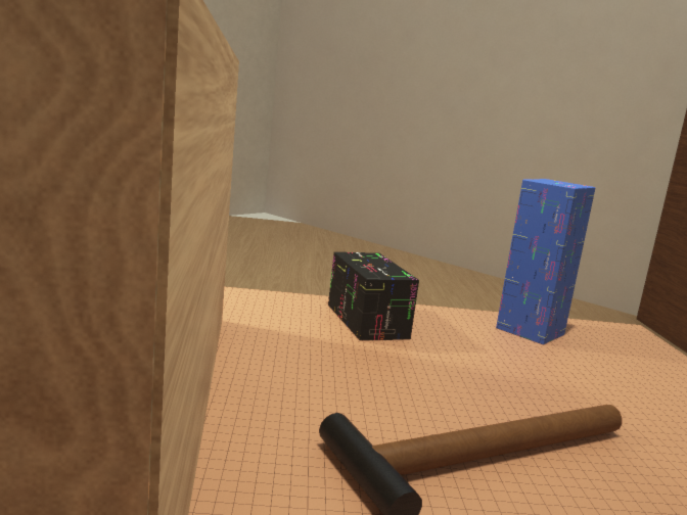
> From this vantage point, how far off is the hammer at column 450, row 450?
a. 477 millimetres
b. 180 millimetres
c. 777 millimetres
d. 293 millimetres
a
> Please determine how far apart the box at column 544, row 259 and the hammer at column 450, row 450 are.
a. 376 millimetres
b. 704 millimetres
a
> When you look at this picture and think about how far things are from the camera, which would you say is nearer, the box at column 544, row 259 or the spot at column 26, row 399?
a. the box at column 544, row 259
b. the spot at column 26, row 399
b
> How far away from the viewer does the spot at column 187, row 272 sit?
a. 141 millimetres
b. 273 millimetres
b
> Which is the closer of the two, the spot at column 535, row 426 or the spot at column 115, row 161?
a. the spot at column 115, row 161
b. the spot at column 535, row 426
a
